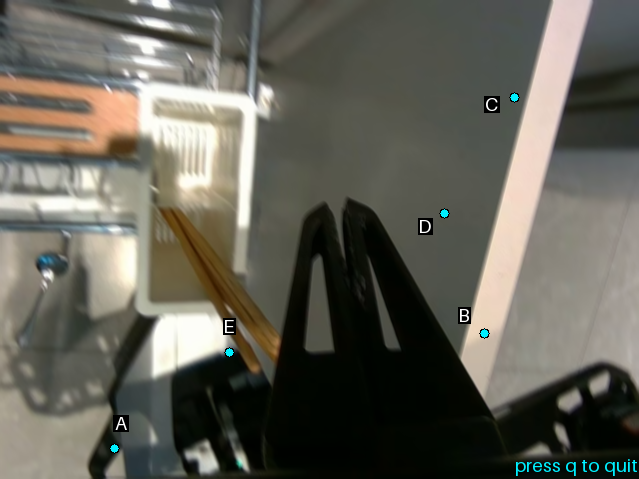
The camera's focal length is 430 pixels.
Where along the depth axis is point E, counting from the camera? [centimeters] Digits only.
70.1
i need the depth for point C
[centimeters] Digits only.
11.5
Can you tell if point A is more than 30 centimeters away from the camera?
yes
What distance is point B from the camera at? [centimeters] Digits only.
11.0
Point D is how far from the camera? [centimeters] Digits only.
13.7
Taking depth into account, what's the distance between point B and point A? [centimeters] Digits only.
72.3
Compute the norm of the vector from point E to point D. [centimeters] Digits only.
62.5
